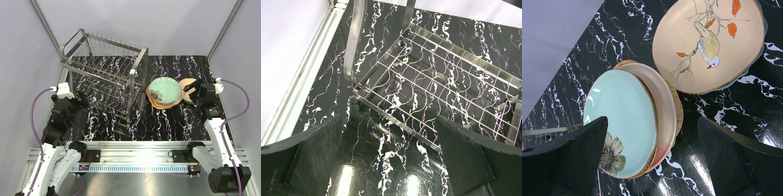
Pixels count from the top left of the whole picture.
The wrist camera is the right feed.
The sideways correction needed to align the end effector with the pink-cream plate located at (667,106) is 23 millimeters to the right.
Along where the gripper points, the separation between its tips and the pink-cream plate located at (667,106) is 77 millimeters.
